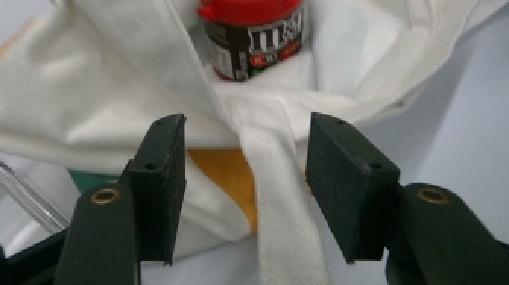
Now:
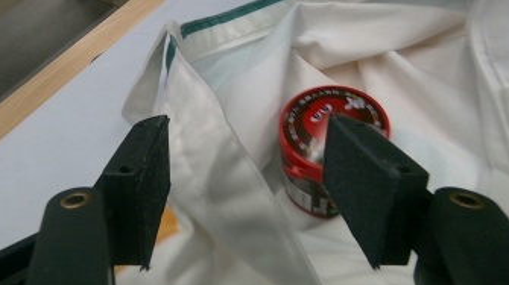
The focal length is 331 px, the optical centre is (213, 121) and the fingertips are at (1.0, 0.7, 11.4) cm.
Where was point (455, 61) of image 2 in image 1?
out of view
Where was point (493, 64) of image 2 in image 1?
out of view
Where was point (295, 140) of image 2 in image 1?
out of view
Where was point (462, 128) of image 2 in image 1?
out of view
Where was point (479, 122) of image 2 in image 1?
out of view
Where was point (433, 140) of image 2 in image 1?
[360, 7]
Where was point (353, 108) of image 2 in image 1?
out of view
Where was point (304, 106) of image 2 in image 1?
out of view
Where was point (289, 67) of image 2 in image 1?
out of view
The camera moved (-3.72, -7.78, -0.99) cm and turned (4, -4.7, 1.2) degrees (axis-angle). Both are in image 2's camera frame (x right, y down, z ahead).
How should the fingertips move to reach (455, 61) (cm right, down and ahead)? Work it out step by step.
Same point in image 1: out of view, so can't triangulate
Depth: about 25.3 cm
Right of the camera: about 18.7 cm
Down from the camera: about -4.7 cm
Offset = (right, down, depth) - fingertips = (18.7, -4.7, 25.3) - (1.0, 0.7, 11.4) = (17.7, -5.4, 13.9) cm
Between the fingers? no
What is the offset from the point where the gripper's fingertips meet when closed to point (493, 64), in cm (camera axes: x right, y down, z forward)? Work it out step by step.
Same point in image 1: out of view, so can't triangulate
Depth: about 22.2 cm
Right of the camera: about 19.0 cm
Down from the camera: about -3.9 cm
Offset = (right, down, depth) - fingertips = (19.0, -3.9, 22.2) - (1.0, 0.7, 11.4) = (18.0, -4.6, 10.8) cm
Between the fingers? no
